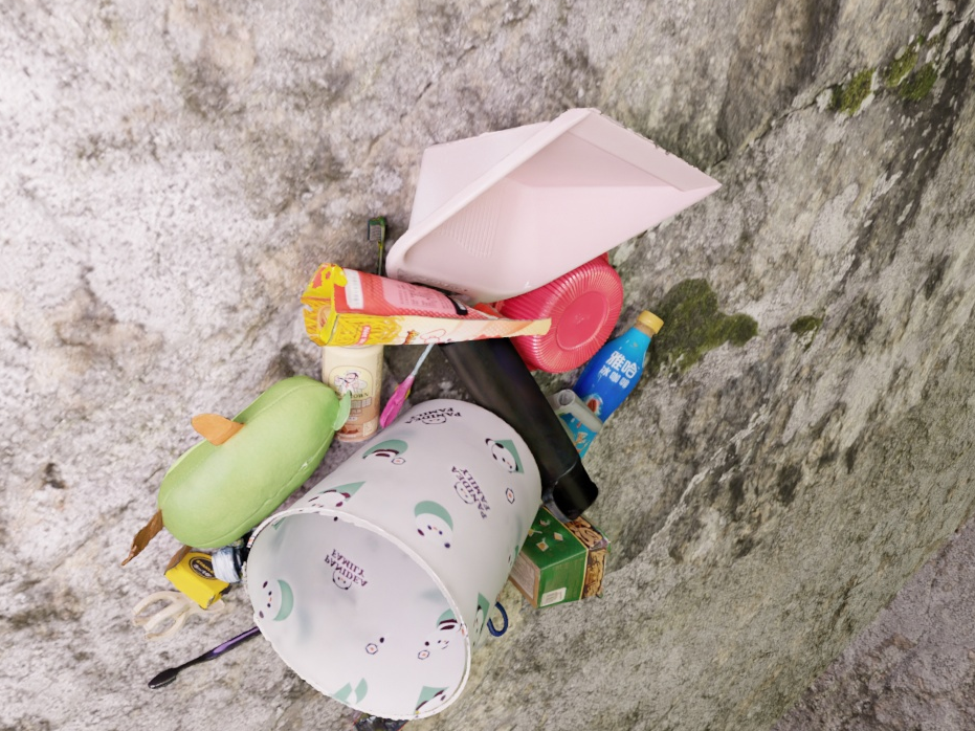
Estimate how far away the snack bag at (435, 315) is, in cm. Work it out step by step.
Opposite edges: (303, 320), (550, 320)
Actual size ≈ 22.7 cm
Size in pixels = 550 - 303 = 247 px
Focal length ≈ 960 px
Distance from the camera = focal length * actual size / size in pixels = 960 * 22.7 / 247 = 88.2 cm
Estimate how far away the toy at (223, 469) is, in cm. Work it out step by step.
Opposite edges: (310, 377), (124, 563)
Actual size ≈ 24.3 cm
Size in pixels = sqrt((310 - 124)^2 + (563 - 377)^2) = 263 px
Distance from the camera = focal length * actual size / size in pixels = 960 * 24.3 / 263 = 88.7 cm
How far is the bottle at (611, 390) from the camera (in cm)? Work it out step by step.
Opposite edges: (657, 315), (569, 435)
Actual size ≈ 18.6 cm
Size in pixels = sqrt((657 - 569)^2 + (435 - 315)^2) = 149 px
Distance from the camera = focal length * actual size / size in pixels = 960 * 18.6 / 149 = 119.8 cm
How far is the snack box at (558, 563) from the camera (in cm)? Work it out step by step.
Opposite edges: (545, 506), (545, 607)
Actual size ≈ 13.7 cm
Size in pixels = 607 - 506 = 101 px
Distance from the camera = focal length * actual size / size in pixels = 960 * 13.7 / 101 = 130.2 cm
